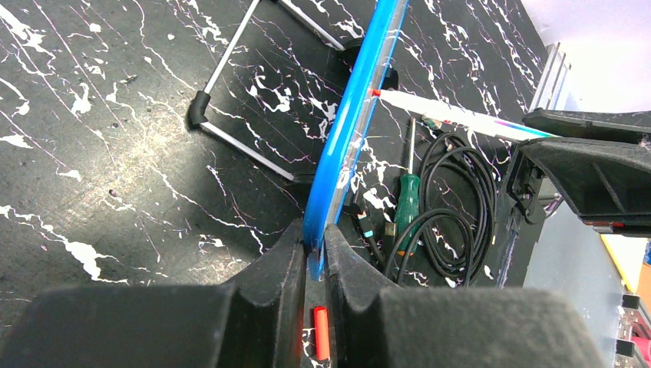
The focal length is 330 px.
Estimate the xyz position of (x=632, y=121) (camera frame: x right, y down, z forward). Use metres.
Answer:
(0.164, -0.035, 0.171)

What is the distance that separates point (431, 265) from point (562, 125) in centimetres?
24.2

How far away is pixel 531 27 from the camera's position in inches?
24.04

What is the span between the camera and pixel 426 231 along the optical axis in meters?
0.378

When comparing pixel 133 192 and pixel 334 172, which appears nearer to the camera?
pixel 334 172

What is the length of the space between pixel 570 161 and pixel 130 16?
0.990ft

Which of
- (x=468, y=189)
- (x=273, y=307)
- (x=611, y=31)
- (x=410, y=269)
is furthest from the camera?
(x=611, y=31)

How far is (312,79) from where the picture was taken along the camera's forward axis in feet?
1.053

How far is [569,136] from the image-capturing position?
0.184 m

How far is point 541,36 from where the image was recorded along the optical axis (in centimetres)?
64.5

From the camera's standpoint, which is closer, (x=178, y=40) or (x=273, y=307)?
(x=273, y=307)

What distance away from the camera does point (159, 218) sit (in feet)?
0.767

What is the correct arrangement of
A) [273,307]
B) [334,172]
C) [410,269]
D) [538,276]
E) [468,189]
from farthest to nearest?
[538,276]
[468,189]
[410,269]
[334,172]
[273,307]

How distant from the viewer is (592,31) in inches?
24.27

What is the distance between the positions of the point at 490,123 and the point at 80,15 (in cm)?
26.9

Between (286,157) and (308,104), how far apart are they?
5.9 cm

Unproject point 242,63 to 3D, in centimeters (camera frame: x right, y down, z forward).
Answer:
(-6.6, -10.6, 28.1)

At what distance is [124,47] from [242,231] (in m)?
0.158

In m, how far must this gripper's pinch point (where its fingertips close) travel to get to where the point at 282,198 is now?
0.144

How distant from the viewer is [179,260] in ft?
0.781

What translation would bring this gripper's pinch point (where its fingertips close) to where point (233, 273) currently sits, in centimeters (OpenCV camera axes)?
(-6.5, 5.0, 11.0)

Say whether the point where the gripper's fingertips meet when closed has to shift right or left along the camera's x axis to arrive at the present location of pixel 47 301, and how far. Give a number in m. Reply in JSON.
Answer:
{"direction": "left", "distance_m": 0.026}

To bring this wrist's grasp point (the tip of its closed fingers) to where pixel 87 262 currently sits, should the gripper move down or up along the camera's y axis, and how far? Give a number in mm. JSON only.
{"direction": "down", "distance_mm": 30}

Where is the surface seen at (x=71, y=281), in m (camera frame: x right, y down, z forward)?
(-0.154, 0.058, 0.203)

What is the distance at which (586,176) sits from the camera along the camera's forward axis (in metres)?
0.194

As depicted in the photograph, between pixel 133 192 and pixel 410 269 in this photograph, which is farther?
pixel 410 269

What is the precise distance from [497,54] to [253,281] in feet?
1.938
